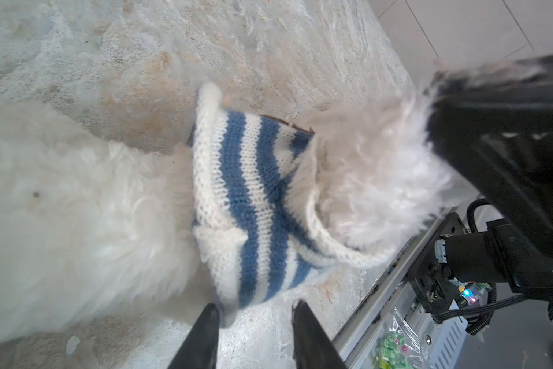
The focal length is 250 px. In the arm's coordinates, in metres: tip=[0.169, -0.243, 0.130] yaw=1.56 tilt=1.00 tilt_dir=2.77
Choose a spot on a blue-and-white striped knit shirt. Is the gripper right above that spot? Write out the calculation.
Blue-and-white striped knit shirt: at (250, 199)
Spot straight below the gripper: (249, 315)
Offset right in the picture ≈ -0.010 m
Offset up in the picture ≈ 0.038 m
Picture right, in the arm's axes = (cos(yaw), sin(yaw)) = (cos(1.56), sin(1.56)) = (0.011, 1.000)
Picture up, in the arm's axes = (-sin(yaw), cos(yaw)) = (-1.000, 0.011)
Move = offset right × picture right + offset up × picture up = -0.010 × (0.011, 1.000) + 0.038 × (-1.000, 0.011) = (-0.038, -0.010) m
Goal = tip + move = (0.169, -0.243) + (-0.038, -0.010) = (0.131, -0.253) m
Distance to move = √((-0.038)² + (-0.010)²) = 0.039 m
Lined up (within 0.02 m)? 0.039 ≥ 0.02, so no
